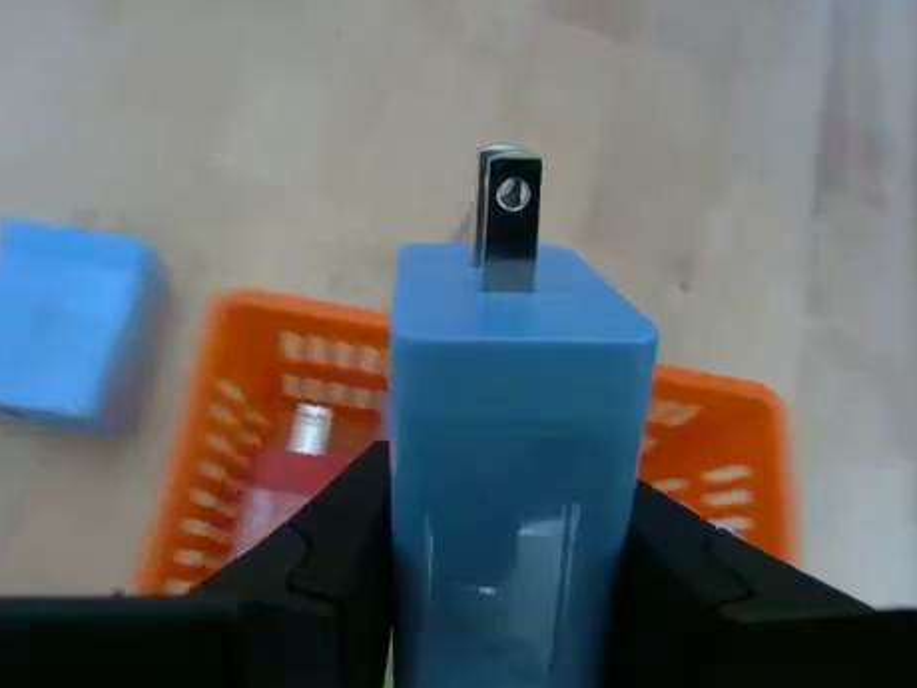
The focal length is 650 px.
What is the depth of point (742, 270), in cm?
25.6
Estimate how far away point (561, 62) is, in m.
0.279
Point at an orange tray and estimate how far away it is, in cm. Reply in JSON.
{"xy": [290, 349], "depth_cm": 17.6}
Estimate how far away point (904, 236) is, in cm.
27.6
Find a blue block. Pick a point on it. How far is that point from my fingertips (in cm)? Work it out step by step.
Where the fingertips would meet: pixel (478, 472), depth: about 11.0 cm
Blue block: pixel (46, 355), depth: about 17.6 cm
Ahead = object depth - fingertip depth = 17.6 - 11.0 = 6.6 cm
Right of the fingertips: about -11.2 cm
Down from the fingertips: about -2.0 cm
Distance = sqrt(ahead^2 + right^2 + down^2) = sqrt(6.6^2 + (-11.2)^2 + (-2.0)^2) = 13.2 cm
